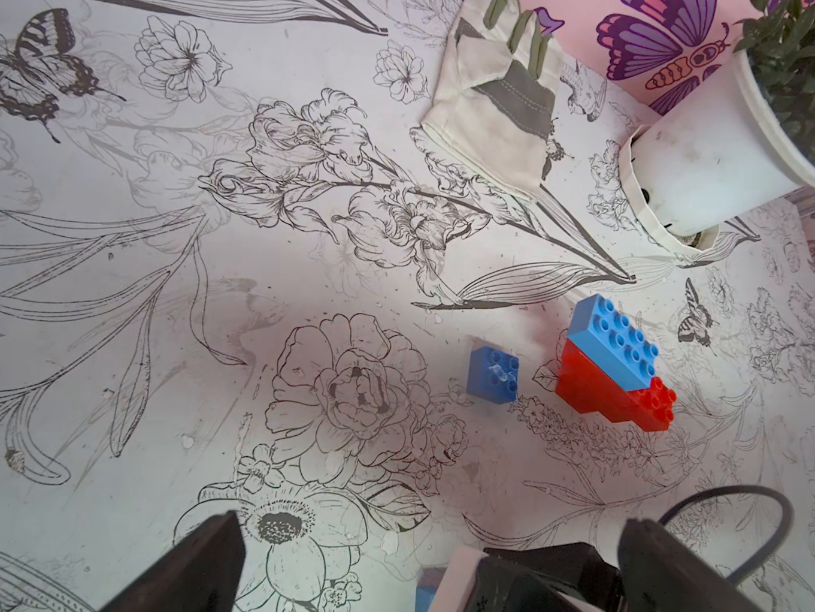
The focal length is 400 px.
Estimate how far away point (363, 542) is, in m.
0.238
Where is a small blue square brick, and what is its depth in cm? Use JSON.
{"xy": [494, 368], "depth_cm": 29.3}
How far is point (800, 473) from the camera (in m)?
0.475
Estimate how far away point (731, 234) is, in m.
0.579
